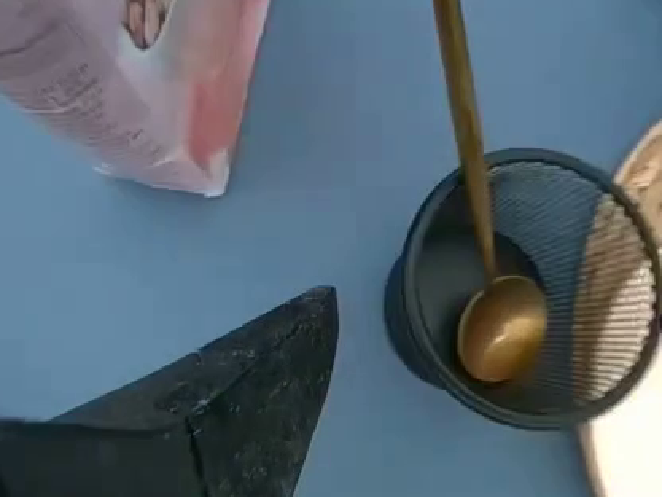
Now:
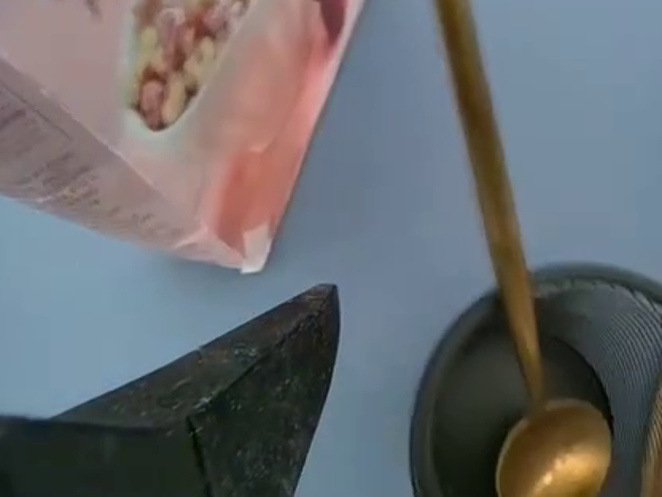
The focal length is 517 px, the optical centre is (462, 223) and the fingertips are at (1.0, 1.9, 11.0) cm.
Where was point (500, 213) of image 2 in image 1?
[464, 99]
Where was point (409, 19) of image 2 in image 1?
out of view
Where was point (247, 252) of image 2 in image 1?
[212, 174]
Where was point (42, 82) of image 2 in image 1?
out of view
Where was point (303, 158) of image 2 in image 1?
[248, 85]
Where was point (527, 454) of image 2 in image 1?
[483, 320]
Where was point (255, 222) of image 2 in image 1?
[217, 145]
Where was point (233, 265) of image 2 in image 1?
[198, 189]
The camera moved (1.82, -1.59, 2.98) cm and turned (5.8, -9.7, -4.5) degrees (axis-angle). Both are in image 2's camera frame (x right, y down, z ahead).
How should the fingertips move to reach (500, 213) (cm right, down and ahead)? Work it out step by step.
Match in image 1: (464, 99)
Lens distortion: small
Corrected for the turn = (464, 99) rotated by (-5.8, 9.7, 4.5) degrees = (559, 156)
Parallax in x = 559 - 500 = 59 px
Pixels from centre = 559 - 462 = 97 px
Depth = (focal length * move right - pixels from centre * move ahead) / parallax = (517 * 1.82 - 97 * 2.98) / 59 = (940.94 - 289.06) / 59 = 651.88 / 59 = 11.0 cm
Right of the camera = (x - centre x) * depth / focal length = (500 - 462) * 11.0 / 517 = 0.8 cm
Down from the camera = (y - centre y) * depth / focal length = (213 - 223) * 11.0 / 517 = -0.2 cm
Offset = (right, down, depth) - fingertips = (0.8, -0.2, 11.0) - (1.0, 1.9, 11.0) = (-0.2, -2.1, 0.0) cm
Between the fingers? no
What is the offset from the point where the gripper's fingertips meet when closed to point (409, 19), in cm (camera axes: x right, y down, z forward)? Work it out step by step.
Match in image 1: out of view, so can't triangulate
Depth ≈ 27.4 cm
Right of the camera = (x - centre x) * depth / focal length = (409 - 462) * 27.4 / 517 = -2.8 cm
Down from the camera = (y - centre y) * depth / focal length = (19 - 223) * 27.4 / 517 = -10.8 cm
Offset = (right, down, depth) - fingertips = (-2.8, -10.8, 27.4) - (1.0, 1.9, 11.0) = (-3.8, -12.7, 16.4) cm
Between the fingers? no
